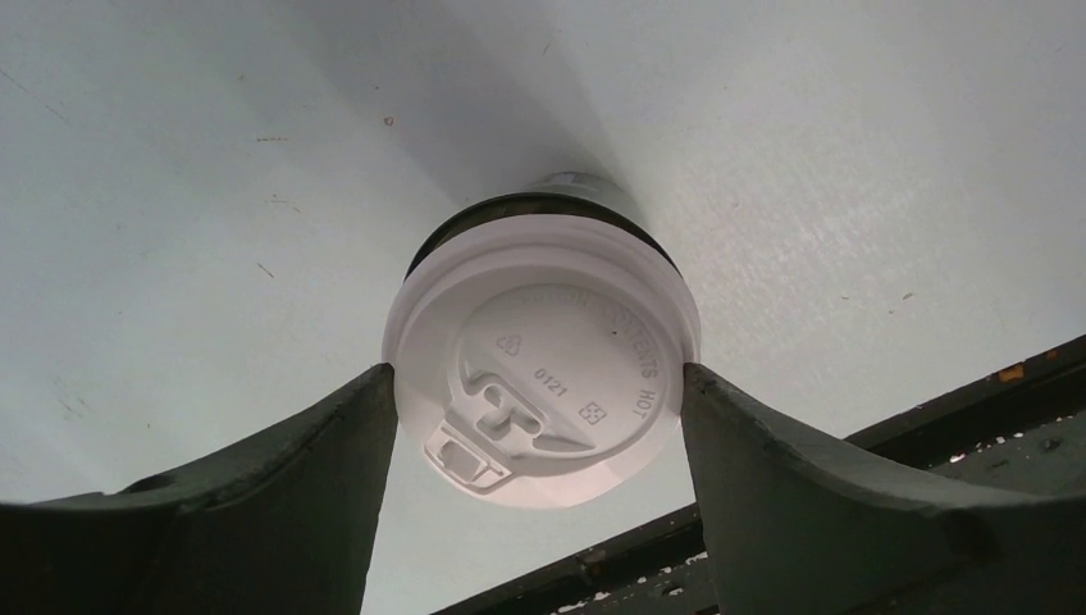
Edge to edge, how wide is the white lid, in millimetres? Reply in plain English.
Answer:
Around 79 mm, I'd say.
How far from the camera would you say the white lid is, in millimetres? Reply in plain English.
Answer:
Maybe 143 mm.
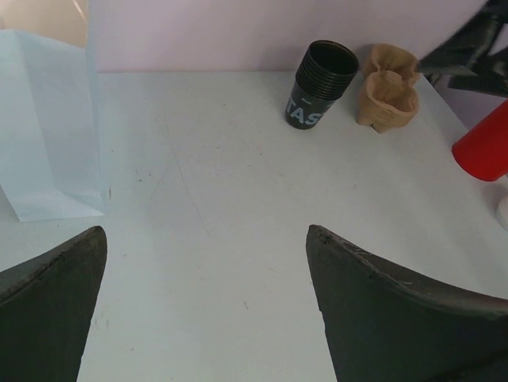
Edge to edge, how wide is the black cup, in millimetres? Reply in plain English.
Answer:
Around 84 mm, I'd say.
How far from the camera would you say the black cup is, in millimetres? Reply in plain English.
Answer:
Maybe 540 mm.
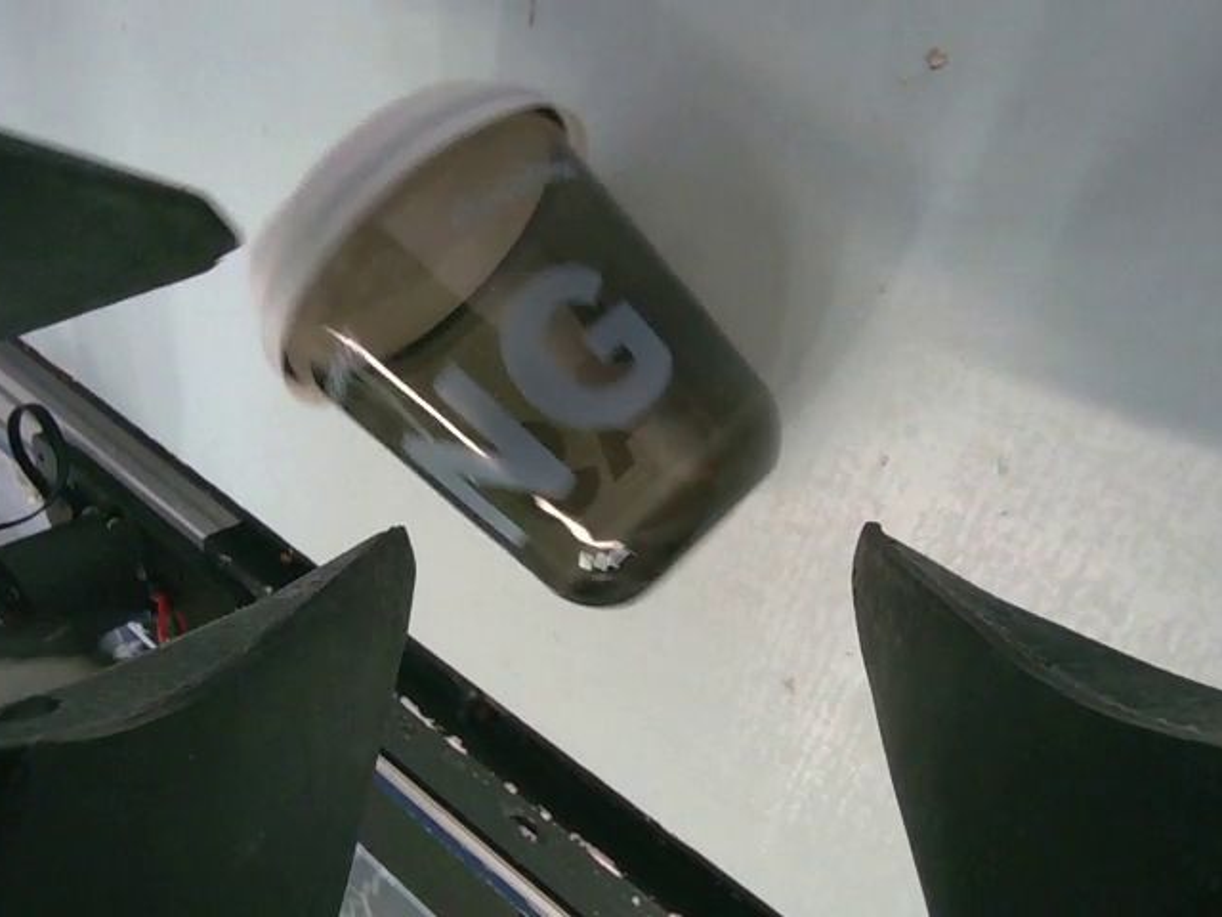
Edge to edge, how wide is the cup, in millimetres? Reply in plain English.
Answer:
Around 68 mm, I'd say.
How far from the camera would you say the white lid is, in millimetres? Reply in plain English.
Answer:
Maybe 159 mm.
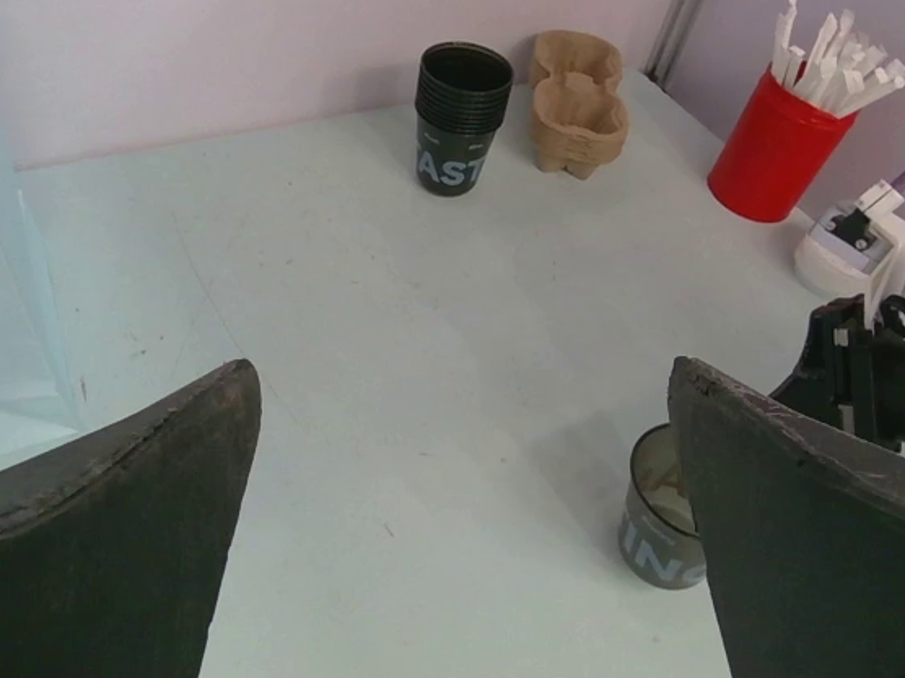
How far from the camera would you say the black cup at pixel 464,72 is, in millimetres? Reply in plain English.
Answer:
Maybe 689 mm.
